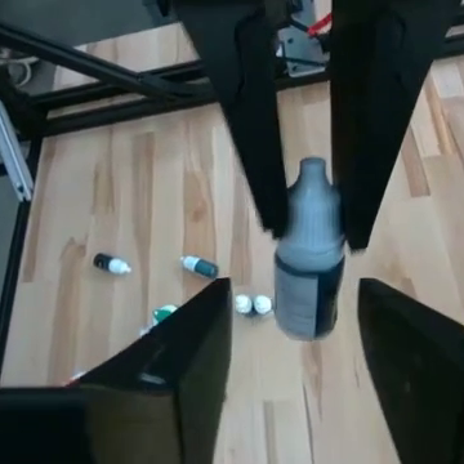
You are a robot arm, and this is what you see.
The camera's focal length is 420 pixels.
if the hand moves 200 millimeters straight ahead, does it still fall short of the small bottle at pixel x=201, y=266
yes
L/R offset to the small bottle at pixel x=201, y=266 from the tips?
left by 8.3 centimeters
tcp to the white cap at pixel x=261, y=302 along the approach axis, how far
29.9 centimeters
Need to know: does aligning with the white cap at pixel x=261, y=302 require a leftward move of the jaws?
yes
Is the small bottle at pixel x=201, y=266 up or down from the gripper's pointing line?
down
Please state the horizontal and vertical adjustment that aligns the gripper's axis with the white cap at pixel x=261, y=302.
left by 1.4 centimeters, then down by 17.6 centimeters
